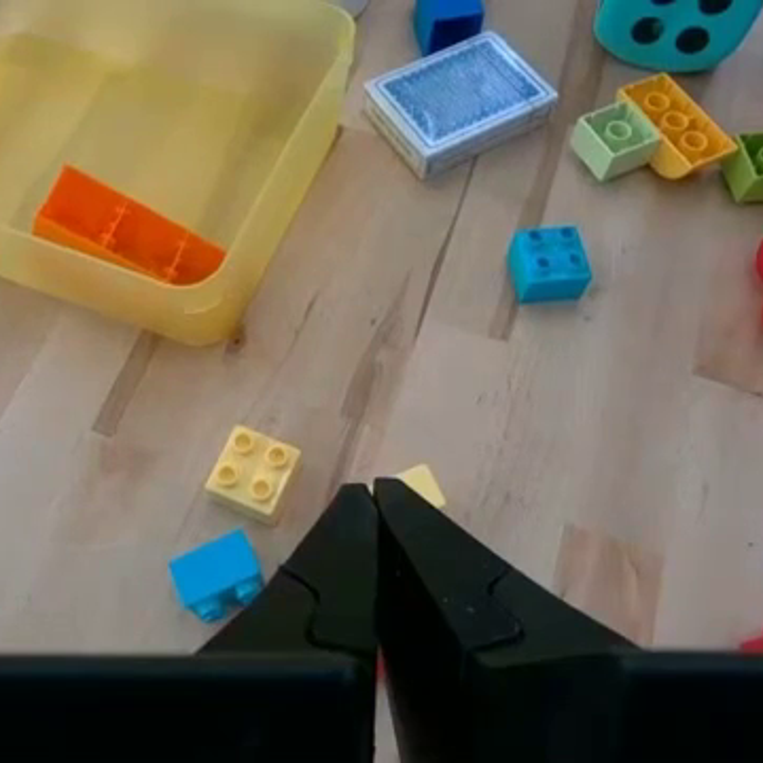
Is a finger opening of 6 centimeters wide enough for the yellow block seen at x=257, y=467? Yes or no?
Yes
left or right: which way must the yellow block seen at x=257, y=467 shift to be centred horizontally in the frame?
right
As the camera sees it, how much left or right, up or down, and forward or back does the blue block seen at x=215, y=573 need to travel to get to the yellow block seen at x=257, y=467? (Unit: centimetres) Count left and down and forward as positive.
(-1.4, -3.7, +3.1)
